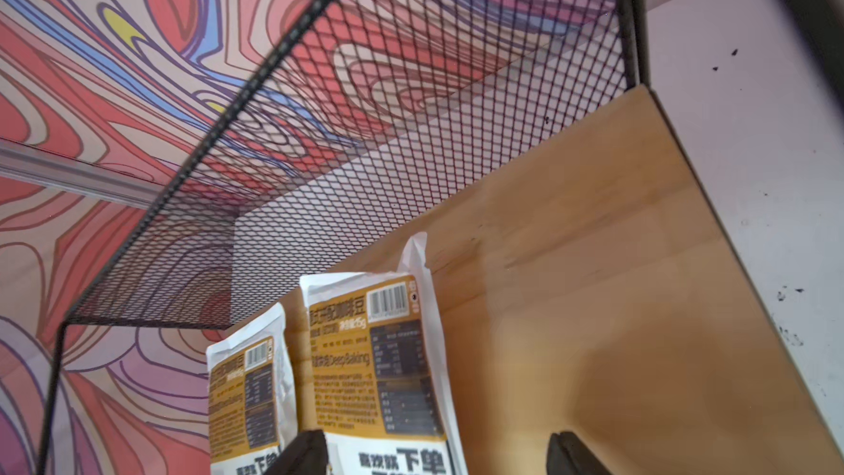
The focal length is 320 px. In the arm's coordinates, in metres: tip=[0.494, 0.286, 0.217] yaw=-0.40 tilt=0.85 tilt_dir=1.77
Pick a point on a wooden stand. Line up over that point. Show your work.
Wooden stand: at (612, 336)
Going straight down, the gripper lands at: (493, 425)
Gap right in the picture ≈ 0.044 m
Gap up in the picture ≈ 0.032 m
Picture right, in the arm's axes = (cos(yaw), sin(yaw)) = (cos(-0.40), sin(-0.40)) = (0.921, -0.389)
Picture up, in the arm's axes = (-sin(yaw), cos(yaw)) = (0.389, 0.921)
Move = gap right · picture right + gap up · picture up = 0.044 · (0.921, -0.389) + 0.032 · (0.389, 0.921) = (0.053, 0.012) m
Goal = tip + move = (0.494, 0.286) + (0.053, 0.012) = (0.547, 0.298) m
Distance to move = √(0.053² + 0.012²) = 0.054 m
Lined up to begin with (within 0.02 m)? 0.054 ≥ 0.02, so no
